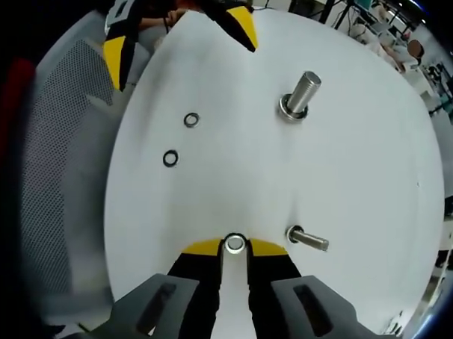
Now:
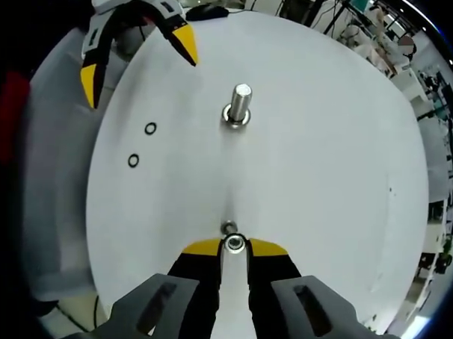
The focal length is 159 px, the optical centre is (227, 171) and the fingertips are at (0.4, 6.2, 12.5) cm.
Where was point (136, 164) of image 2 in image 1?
[174, 162]
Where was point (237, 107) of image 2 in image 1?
[299, 97]
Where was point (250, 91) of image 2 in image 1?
[319, 79]
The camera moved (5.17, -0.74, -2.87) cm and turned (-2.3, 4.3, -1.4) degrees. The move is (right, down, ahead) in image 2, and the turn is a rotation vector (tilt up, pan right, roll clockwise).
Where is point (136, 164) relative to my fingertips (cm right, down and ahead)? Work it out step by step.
Match in image 1: (174, 162)
Lens distortion: too large to triangulate
Depth ≈ 18.6 cm
Right of the camera ≈ -12.1 cm
Down from the camera ≈ -0.9 cm
Offset = (right, down, depth) − fingertips = (-12.1, -0.9, 18.6) − (0.4, 6.2, 12.5) = (-12.5, -7.1, 6.1) cm
Is that point where the fingertips would close? no
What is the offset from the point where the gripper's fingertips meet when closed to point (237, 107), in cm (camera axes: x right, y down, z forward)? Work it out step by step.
Match in image 1: (299, 97)
Lens distortion: too large to triangulate
Depth ≈ 16.2 cm
Right of the camera ≈ 1.0 cm
Down from the camera ≈ -6.9 cm
Offset = (right, down, depth) − fingertips = (1.0, -6.9, 16.2) − (0.4, 6.2, 12.5) = (0.6, -13.1, 3.7) cm
Is that point where the fingertips would close? no
